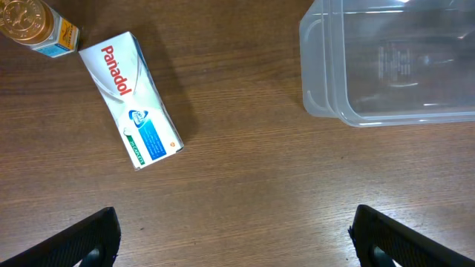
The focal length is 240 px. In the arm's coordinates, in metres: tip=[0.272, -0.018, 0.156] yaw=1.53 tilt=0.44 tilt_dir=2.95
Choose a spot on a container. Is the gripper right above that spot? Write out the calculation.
Container: at (388, 48)
Going straight down, the gripper lands at: (226, 161)
Gap right in the image ≈ 0.185 m
Gap up in the image ≈ 0.132 m
Image right, in the arm's axes = (cos(yaw), sin(yaw)) = (cos(1.53), sin(1.53)) = (0.041, 0.999)
Image up, in the arm's axes = (-sin(yaw), cos(yaw)) = (-0.999, 0.041)
Move = gap right · image right + gap up · image up = 0.185 · (0.041, 0.999) + 0.132 · (-0.999, 0.041) = (-0.124, 0.190) m
New position = tip + move = (0.272, -0.018) + (-0.124, 0.190) = (0.148, 0.172) m
Length of the move = √((-0.124)² + 0.190²) = 0.227 m
Lined up (within 0.02 m)? 0.227 ≥ 0.02, so no
